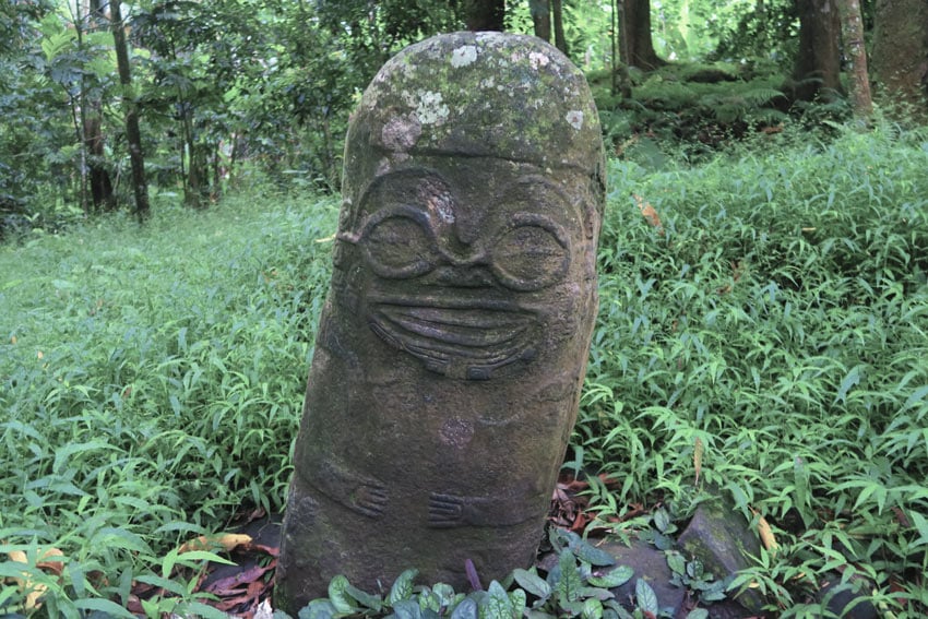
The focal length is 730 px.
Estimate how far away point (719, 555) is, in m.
2.46
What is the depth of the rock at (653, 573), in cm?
239.8
